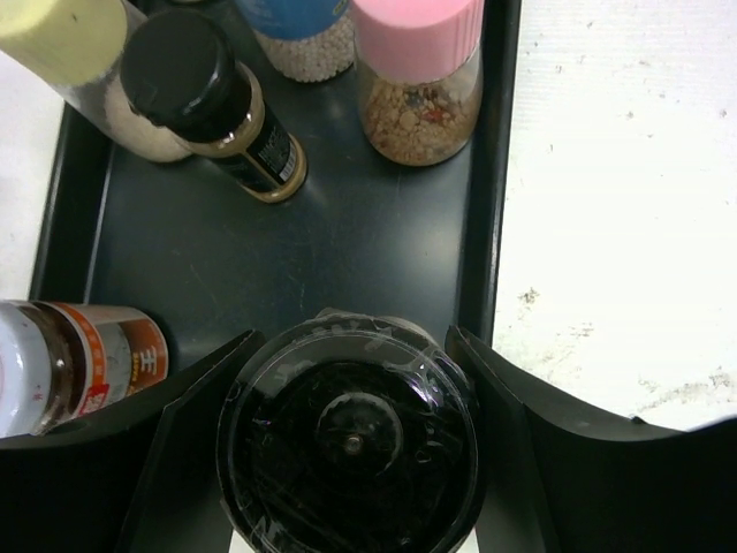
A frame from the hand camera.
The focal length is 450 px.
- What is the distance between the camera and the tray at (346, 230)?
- 0.246 m
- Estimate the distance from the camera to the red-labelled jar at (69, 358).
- 0.175 m
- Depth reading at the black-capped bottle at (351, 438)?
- 0.091 m
